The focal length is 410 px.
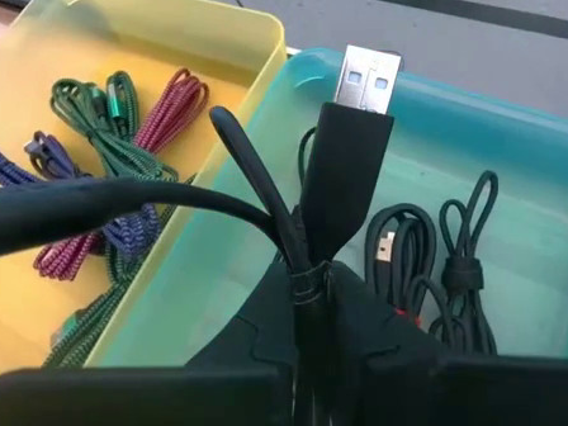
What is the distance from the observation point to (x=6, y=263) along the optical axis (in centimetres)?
27.2

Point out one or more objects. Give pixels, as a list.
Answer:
- black USB cable (348, 157)

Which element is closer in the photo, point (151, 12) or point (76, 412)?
point (76, 412)

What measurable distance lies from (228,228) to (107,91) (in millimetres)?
148

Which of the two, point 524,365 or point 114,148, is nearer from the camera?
point 524,365

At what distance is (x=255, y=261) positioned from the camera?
9.72 inches

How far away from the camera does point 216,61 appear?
0.293 meters

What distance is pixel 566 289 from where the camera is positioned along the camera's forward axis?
21.7 cm

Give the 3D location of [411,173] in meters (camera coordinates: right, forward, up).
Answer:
(0.076, 0.252, 0.024)

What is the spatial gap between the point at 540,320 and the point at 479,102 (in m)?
0.114

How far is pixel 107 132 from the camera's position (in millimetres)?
258

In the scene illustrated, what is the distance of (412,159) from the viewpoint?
0.834ft

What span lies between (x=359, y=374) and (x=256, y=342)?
0.017 meters

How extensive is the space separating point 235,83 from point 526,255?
0.215m

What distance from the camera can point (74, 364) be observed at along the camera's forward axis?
0.226m

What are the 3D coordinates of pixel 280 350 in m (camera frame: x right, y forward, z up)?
(-0.001, 0.062, -0.021)

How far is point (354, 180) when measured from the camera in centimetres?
10.4

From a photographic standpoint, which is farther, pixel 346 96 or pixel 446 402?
pixel 346 96
